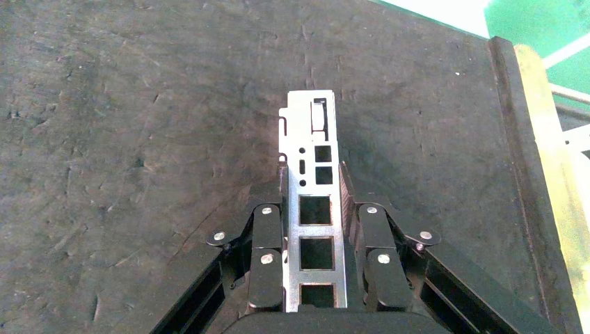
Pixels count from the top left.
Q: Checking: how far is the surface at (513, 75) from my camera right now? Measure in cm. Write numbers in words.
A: Twenty-nine centimetres.
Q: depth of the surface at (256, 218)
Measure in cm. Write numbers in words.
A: Eleven centimetres.
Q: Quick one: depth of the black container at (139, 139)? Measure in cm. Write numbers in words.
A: Sixteen centimetres.
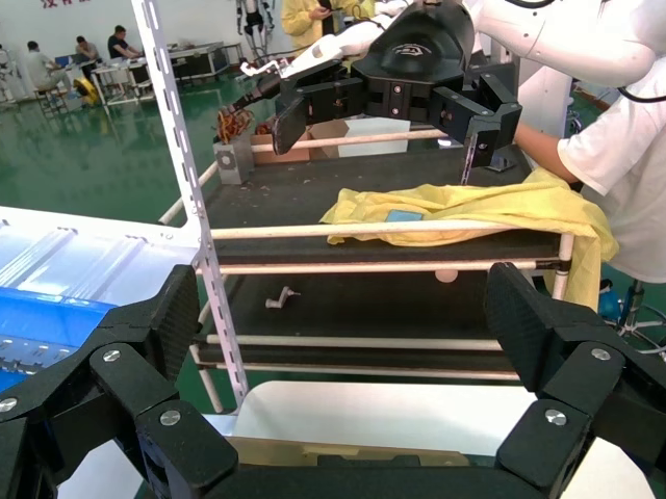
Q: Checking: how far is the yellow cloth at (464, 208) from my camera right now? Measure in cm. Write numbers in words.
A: One hundred seventeen centimetres.
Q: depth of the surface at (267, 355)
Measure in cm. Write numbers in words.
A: One hundred forty-four centimetres.
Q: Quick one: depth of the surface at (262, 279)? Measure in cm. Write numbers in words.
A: One hundred seventy centimetres.
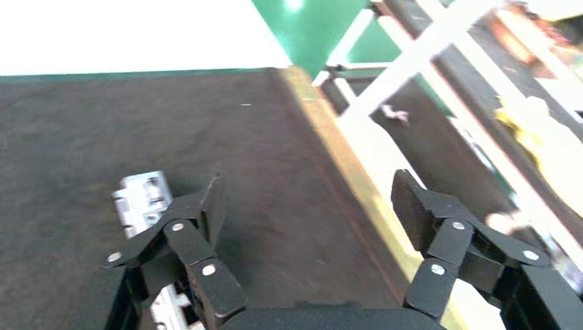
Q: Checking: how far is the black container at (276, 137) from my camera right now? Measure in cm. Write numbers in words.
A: Thirty-five centimetres.
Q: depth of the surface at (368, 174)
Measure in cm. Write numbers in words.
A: Thirty-nine centimetres.
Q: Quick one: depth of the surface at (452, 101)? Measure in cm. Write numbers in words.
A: Eighty-four centimetres.
